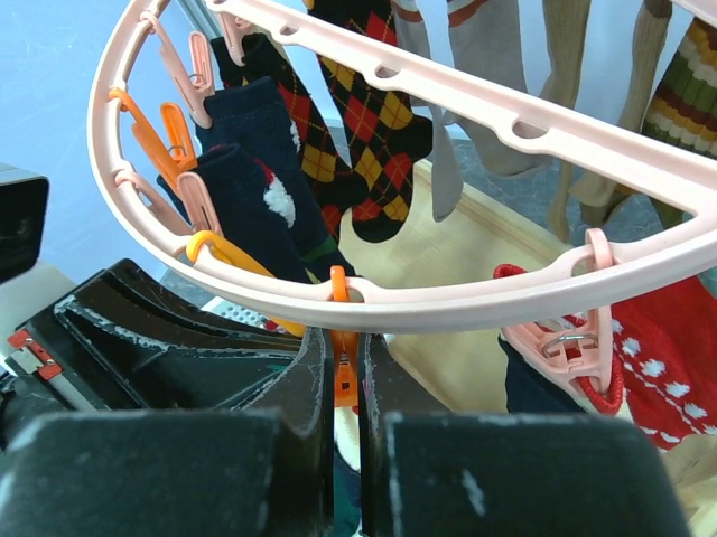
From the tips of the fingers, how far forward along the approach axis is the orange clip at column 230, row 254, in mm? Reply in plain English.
In the pointing direction, the distance still to close between the jaws and the orange clip at column 230, row 254 is 23 mm.
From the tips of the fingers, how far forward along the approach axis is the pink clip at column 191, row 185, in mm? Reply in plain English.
In the pointing direction, the distance still to close between the jaws and the pink clip at column 191, row 185 is 64 mm.
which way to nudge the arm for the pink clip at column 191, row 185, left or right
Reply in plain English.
To line up with the pink clip at column 191, row 185, the gripper must shift left.
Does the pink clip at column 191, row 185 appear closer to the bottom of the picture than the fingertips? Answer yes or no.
No.
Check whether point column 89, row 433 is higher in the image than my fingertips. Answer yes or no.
No.
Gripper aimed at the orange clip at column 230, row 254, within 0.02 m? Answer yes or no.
No.
